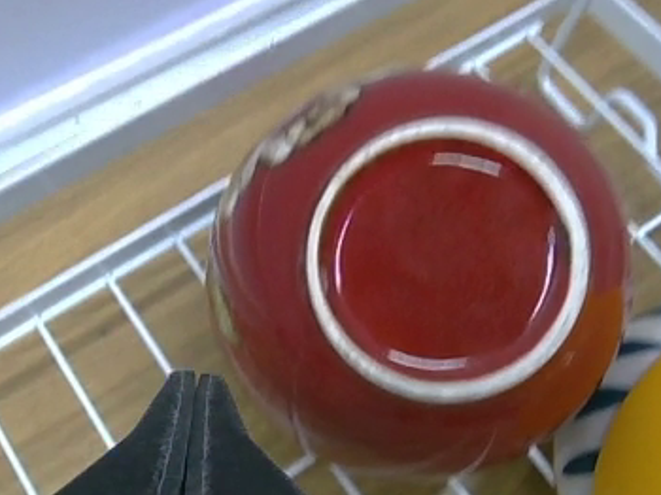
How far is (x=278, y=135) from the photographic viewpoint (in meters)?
0.183

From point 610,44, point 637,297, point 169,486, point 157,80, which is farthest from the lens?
point 610,44

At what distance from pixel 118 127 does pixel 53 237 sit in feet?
0.399

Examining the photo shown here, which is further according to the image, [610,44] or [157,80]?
[610,44]

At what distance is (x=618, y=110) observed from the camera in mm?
343

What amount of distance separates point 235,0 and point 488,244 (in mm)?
239

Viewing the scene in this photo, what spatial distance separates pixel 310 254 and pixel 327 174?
0.061 ft

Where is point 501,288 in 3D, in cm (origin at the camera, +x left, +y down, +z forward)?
(-3.5, 0.9, 16.1)

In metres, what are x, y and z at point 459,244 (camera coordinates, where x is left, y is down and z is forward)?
(-0.027, 0.000, 0.162)

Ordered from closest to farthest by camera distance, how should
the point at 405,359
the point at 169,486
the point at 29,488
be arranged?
the point at 169,486
the point at 405,359
the point at 29,488

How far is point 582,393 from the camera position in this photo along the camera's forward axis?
0.179 metres

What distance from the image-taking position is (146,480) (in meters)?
0.087

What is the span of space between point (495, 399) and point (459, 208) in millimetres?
41

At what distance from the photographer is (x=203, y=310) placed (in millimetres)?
283

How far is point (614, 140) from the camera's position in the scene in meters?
0.338

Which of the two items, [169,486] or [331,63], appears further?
[331,63]

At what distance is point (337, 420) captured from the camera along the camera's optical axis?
16.8 centimetres

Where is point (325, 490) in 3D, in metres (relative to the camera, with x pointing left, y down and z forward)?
(0.002, 0.085, 0.257)

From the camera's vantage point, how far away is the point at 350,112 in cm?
17.6

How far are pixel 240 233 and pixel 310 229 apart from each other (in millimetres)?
21

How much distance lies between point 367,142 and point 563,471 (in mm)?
115

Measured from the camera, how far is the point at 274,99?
332mm

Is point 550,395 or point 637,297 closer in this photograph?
point 550,395
